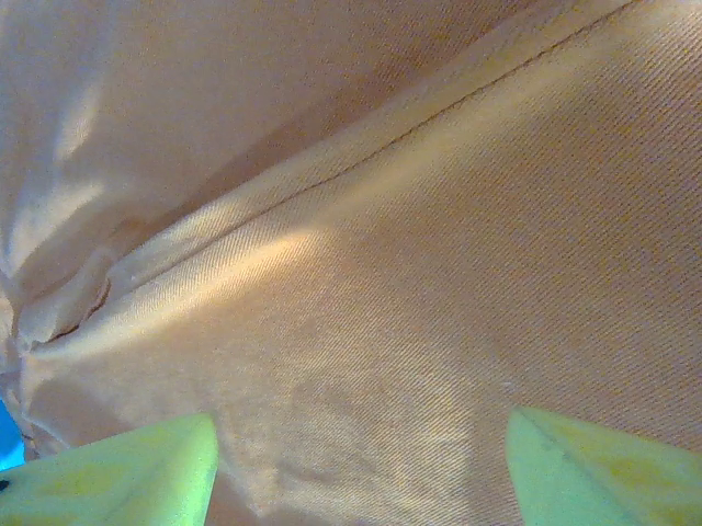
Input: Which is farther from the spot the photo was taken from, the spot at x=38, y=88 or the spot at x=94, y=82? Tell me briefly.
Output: That would be the spot at x=38, y=88.
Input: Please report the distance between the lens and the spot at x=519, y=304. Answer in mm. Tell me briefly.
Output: About 139 millimetres from the camera.
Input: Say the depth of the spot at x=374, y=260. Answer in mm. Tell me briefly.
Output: I'd say 167 millimetres.
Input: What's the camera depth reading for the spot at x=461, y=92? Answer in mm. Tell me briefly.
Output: It's 132 millimetres away.
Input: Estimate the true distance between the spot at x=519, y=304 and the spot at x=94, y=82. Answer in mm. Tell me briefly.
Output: It's about 263 millimetres.
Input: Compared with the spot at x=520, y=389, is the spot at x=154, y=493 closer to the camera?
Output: yes
